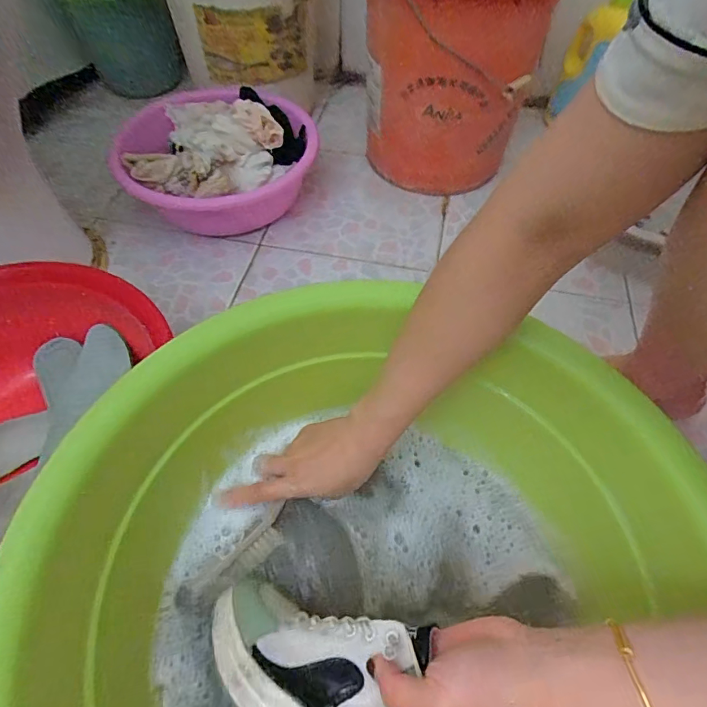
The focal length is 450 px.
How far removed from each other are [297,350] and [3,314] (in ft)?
1.21

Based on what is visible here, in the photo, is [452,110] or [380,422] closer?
[380,422]

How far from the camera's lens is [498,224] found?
0.30 metres

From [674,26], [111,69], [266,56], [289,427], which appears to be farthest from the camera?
[111,69]

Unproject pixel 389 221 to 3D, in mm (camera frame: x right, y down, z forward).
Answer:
(63, -233, 784)

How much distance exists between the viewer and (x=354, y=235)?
758 millimetres

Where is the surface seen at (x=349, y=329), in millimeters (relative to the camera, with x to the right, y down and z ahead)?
(-4, -23, 433)

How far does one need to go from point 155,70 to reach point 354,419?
868mm

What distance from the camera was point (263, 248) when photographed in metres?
0.73

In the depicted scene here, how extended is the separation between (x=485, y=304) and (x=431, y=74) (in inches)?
18.90

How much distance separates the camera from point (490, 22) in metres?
0.59

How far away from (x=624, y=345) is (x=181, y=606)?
64.5cm

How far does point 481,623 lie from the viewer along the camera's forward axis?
0.980 ft

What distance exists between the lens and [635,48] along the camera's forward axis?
0.21 meters

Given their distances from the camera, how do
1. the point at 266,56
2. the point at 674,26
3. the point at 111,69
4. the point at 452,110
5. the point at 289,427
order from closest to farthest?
the point at 674,26
the point at 289,427
the point at 452,110
the point at 266,56
the point at 111,69

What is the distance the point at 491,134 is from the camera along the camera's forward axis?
0.76 metres

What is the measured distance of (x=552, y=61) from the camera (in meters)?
0.75

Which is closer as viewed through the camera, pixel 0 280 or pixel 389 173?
pixel 0 280

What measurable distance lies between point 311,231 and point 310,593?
0.55 meters

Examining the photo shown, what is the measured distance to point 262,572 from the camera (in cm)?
42.0

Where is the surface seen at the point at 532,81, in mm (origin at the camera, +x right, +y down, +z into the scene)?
(291, -442, 724)

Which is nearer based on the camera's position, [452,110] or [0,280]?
[0,280]

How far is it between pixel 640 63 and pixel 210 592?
47.7 cm
